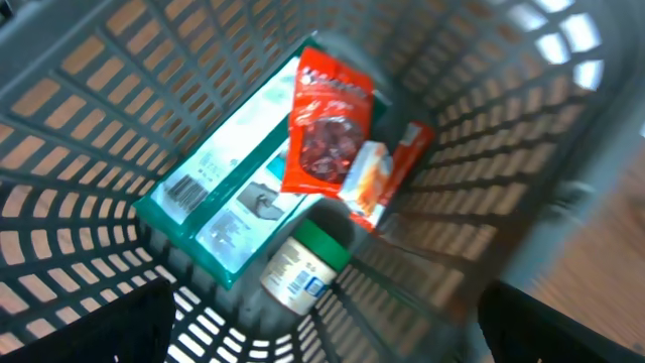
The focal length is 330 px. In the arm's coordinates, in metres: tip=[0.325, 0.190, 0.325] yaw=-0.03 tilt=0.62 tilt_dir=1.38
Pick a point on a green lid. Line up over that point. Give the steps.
Green lid: at (323, 245)
Going straight down, the gripper lands at: (295, 250)
Gap right in the image ≈ 0.028 m
Gap up in the image ≈ 0.006 m
Image right, in the arm's axes = (cos(yaw), sin(yaw)) = (cos(-0.03), sin(-0.03)) = (1.000, -0.030)
Image up, in the arm's axes = (-sin(yaw), cos(yaw)) = (0.030, 1.000)
Move = gap right × image right + gap up × image up = 0.028 × (1.000, -0.030) + 0.006 × (0.030, 1.000) = (0.028, 0.005) m
Target = tip + move = (0.325, 0.190) + (0.028, 0.005) = (0.353, 0.195) m
Distance to move = √(0.028² + 0.005²) = 0.028 m
Lined up to begin with (within 0.02 m)? 0.028 ≥ 0.02, so no
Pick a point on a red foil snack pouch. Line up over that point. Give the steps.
Red foil snack pouch: at (325, 132)
Going straight down, the gripper lands at: (295, 250)
Gap right in the image ≈ 0.029 m
Gap up in the image ≈ 0.130 m
Image right, in the arm's axes = (cos(yaw), sin(yaw)) = (cos(-0.03), sin(-0.03)) = (1.000, -0.030)
Image up, in the arm's axes = (-sin(yaw), cos(yaw)) = (0.030, 1.000)
Move = gap right × image right + gap up × image up = 0.029 × (1.000, -0.030) + 0.130 × (0.030, 1.000) = (0.033, 0.129) m
Target = tip + move = (0.325, 0.190) + (0.033, 0.129) = (0.358, 0.319) m
Distance to move = √(0.033² + 0.129²) = 0.133 m
Lined up to begin with (within 0.02 m)? 0.133 ≥ 0.02, so no
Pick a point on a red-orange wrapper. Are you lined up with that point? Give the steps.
Red-orange wrapper: at (412, 146)
Going straight down, the gripper lands at: (295, 250)
Gap right in the image ≈ 0.147 m
Gap up in the image ≈ 0.129 m
Image right, in the arm's axes = (cos(yaw), sin(yaw)) = (cos(-0.03), sin(-0.03)) = (1.000, -0.030)
Image up, in the arm's axes = (-sin(yaw), cos(yaw)) = (0.030, 1.000)
Move = gap right × image right + gap up × image up = 0.147 × (1.000, -0.030) + 0.129 × (0.030, 1.000) = (0.151, 0.125) m
Target = tip + move = (0.325, 0.190) + (0.151, 0.125) = (0.476, 0.315) m
Distance to move = √(0.151² + 0.125²) = 0.196 m
Lined up (within 0.02 m)? 0.196 ≥ 0.02, so no
